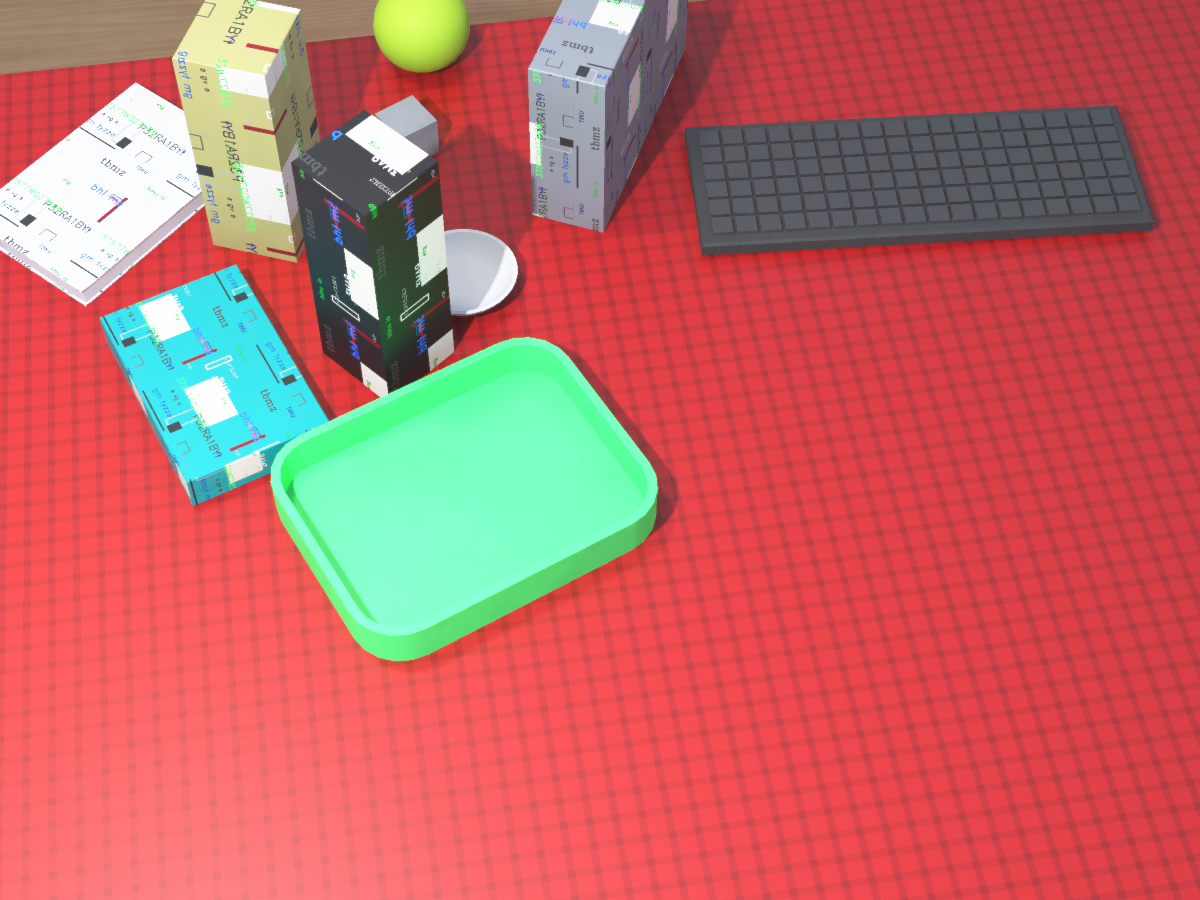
Give me the depth of the bowl at (x=477, y=271). 5.1 ft
Does point (x=439, y=459) sit beyond the 2 ft mark from the camera? Yes or no? Yes
Looking at this photo, what's the depth of the box at (x=597, y=101)? 4.8 ft
distance camera the keyboard at (x=914, y=180) 5.2 ft
Between point (x=1041, y=496) and point (x=175, y=39), how much farther out is the latter? 5.2 ft
Is point (x=360, y=86) in front of point (x=323, y=531), as seen from the camera? Yes or no? No
